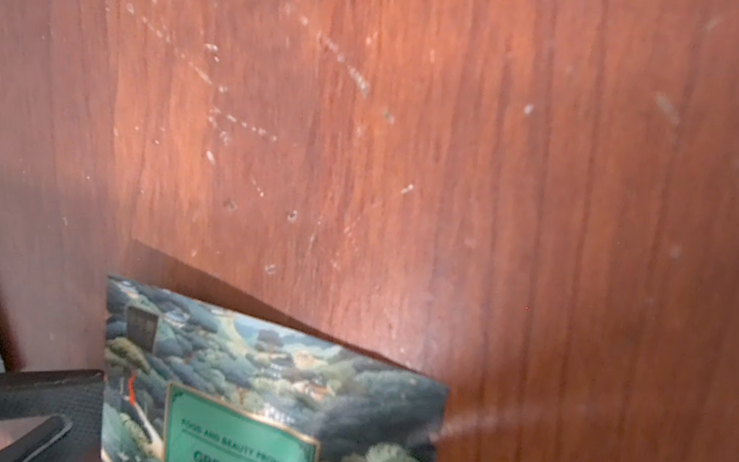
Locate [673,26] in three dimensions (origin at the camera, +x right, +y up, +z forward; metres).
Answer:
(0.038, 0.024, 0.068)

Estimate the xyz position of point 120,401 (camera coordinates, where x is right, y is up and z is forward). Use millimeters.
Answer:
(-61, -39, 119)

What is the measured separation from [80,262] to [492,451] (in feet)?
0.357

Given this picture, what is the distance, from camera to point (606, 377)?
0.076 metres

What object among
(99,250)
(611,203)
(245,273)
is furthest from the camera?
(99,250)

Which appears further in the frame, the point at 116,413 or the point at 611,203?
the point at 116,413

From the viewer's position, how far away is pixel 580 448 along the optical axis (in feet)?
0.260

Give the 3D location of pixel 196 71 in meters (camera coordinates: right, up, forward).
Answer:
(-0.036, 0.031, 0.103)

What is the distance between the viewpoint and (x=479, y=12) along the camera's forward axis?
0.255ft

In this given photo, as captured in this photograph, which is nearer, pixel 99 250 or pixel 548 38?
pixel 548 38

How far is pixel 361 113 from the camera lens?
3.48 inches

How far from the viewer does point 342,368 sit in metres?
0.095

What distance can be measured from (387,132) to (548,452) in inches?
2.14

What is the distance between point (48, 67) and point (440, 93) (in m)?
0.105

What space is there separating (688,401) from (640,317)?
0.47 inches

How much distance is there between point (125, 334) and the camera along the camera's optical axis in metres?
0.117

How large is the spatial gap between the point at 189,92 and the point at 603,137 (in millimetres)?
79

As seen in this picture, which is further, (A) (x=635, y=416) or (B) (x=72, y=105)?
(B) (x=72, y=105)

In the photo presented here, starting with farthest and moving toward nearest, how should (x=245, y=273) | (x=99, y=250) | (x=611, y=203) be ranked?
(x=99, y=250)
(x=245, y=273)
(x=611, y=203)

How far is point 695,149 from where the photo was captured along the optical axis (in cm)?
6.8

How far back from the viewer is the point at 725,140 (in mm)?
67

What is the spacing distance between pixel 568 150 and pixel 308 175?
0.045 m

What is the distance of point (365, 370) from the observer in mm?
93
